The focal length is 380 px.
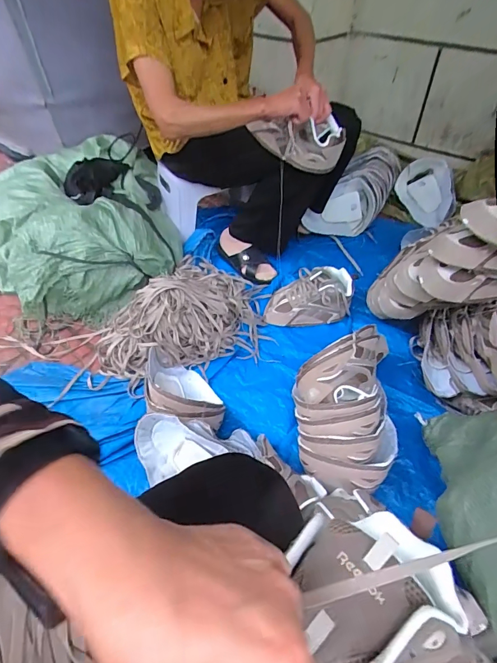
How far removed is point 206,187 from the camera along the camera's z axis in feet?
3.57

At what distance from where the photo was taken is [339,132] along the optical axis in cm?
85.0

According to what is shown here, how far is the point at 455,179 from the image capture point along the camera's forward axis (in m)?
1.26

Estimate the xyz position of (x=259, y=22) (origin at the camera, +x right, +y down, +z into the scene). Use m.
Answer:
(0.032, -0.903, 1.122)

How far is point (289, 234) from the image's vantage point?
47.06 inches

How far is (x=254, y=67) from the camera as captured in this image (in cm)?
127.7

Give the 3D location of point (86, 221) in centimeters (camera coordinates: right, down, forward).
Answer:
(-40.0, -27.2, 94.8)

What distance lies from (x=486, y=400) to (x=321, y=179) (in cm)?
64.9

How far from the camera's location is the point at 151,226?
1066mm

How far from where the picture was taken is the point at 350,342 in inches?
29.39

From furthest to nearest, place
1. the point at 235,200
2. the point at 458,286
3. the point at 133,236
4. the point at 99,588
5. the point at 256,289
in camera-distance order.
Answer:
the point at 235,200 > the point at 256,289 > the point at 133,236 > the point at 458,286 > the point at 99,588

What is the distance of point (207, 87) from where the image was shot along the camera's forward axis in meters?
0.94

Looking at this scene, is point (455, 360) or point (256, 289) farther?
point (256, 289)

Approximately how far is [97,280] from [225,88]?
0.58 metres

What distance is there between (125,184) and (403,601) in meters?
1.18

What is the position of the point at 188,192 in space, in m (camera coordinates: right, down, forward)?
(-0.174, -0.405, 1.119)

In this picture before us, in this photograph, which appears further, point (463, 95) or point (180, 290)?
point (463, 95)

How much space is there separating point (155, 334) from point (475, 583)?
2.337 feet

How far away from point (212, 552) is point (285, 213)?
3.339ft

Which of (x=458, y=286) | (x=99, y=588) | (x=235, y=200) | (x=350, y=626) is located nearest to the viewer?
(x=99, y=588)

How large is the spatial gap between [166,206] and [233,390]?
661 millimetres

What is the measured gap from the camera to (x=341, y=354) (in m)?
0.73

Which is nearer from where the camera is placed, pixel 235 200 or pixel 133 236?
pixel 133 236
